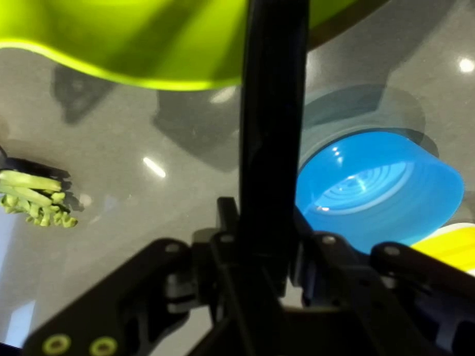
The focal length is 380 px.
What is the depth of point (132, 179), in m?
0.30
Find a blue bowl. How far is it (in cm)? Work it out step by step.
Pixel: (378, 191)
Edge pixels: (316, 154), (433, 231)
Apparent size = √((433 - 316)² + (231 - 154)²) = 140 px
Real size ≈ 11.6 cm
Depth = focal length · real size / apparent size = 380 · 11.6 / 140 = 31.5 cm
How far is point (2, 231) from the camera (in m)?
0.34
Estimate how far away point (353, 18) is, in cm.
13.4
